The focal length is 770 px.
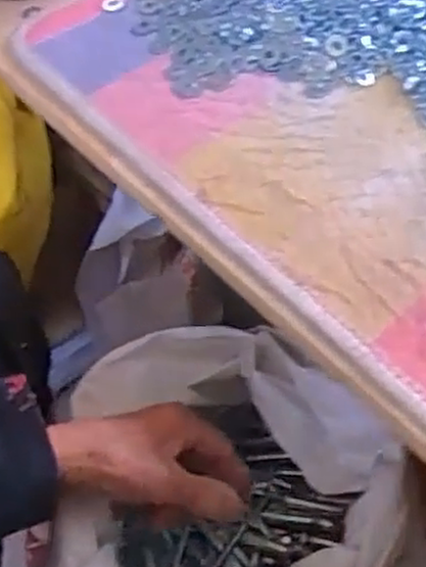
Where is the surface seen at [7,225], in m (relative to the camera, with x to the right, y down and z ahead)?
(-0.176, -0.051, 0.684)

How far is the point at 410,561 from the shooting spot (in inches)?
21.22

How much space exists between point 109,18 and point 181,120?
5.62 inches

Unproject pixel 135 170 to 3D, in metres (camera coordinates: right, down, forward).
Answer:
(-0.053, -0.079, 0.538)

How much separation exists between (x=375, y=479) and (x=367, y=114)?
25.7cm

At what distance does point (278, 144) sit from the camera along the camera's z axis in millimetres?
532

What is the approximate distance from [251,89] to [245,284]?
174 millimetres

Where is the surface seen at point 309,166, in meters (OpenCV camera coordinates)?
(0.066, -0.080, 0.517)

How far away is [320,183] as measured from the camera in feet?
1.661

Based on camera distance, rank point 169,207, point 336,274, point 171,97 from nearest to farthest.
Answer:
point 336,274
point 169,207
point 171,97

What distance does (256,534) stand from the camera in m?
0.618

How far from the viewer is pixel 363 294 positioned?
454mm

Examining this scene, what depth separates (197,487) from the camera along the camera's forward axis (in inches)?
19.68

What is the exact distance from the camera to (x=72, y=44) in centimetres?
63.4

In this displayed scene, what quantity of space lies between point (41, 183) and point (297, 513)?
359 millimetres

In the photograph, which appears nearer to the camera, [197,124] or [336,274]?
[336,274]

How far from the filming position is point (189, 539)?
624 mm

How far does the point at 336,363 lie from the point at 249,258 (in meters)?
0.089

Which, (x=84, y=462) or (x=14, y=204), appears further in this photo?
(x=14, y=204)

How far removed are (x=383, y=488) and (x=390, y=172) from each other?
21.5cm

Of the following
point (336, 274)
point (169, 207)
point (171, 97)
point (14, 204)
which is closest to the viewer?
point (336, 274)

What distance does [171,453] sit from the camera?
507mm
